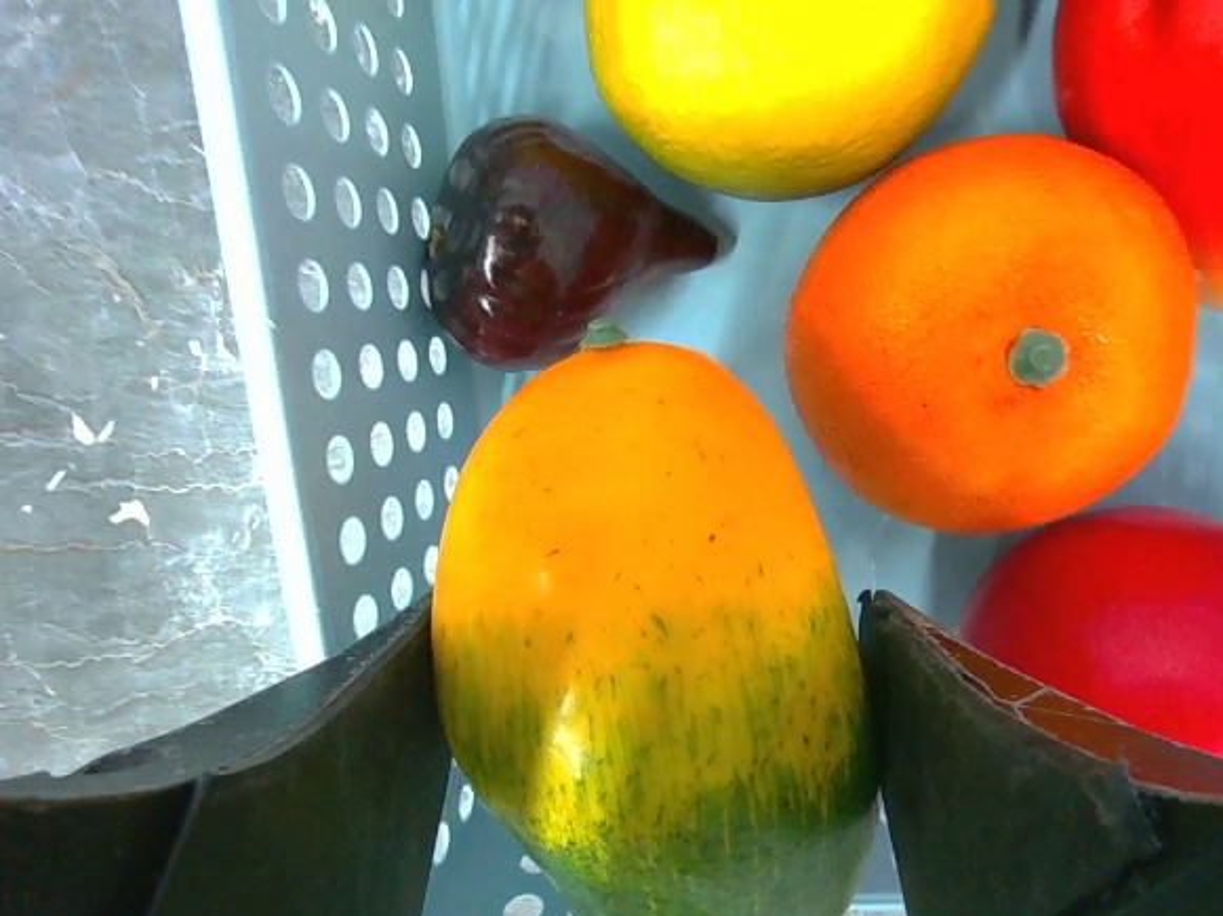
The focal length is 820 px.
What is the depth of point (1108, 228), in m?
0.134
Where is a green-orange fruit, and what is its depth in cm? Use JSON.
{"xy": [634, 546], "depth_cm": 10.3}
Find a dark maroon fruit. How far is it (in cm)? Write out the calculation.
Position in the image: (537, 232)
Edges: (492, 365), (614, 163)
Size in pixels = sqrt((614 - 492)^2 + (365 - 163)^2) = 236 px
True size: about 4.7 cm
Depth = focal length * true size / size in pixels = 820 * 4.7 / 236 = 16.3 cm
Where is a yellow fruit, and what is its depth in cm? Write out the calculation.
Position in the image: (779, 72)
Edges: (605, 101), (948, 101)
Size in pixels = 948 - 605 = 343 px
True size: about 6.2 cm
Depth = focal length * true size / size in pixels = 820 * 6.2 / 343 = 14.8 cm
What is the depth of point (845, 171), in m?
0.152
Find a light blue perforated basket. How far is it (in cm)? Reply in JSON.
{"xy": [339, 316], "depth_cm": 14.1}
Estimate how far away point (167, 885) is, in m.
0.060
